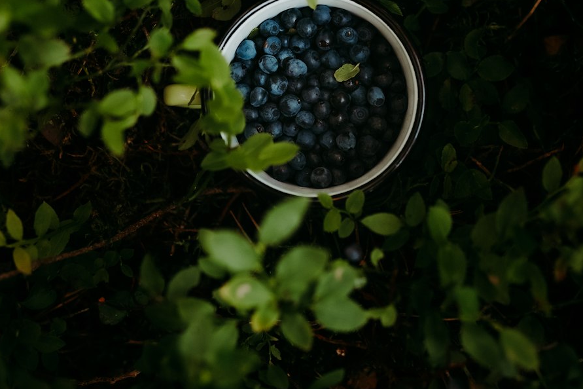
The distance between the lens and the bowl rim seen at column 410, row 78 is 34cm.
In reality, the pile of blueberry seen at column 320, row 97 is 7cm wide.
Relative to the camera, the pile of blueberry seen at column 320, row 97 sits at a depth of 36cm.
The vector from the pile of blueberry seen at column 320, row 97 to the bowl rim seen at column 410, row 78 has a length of 4cm.
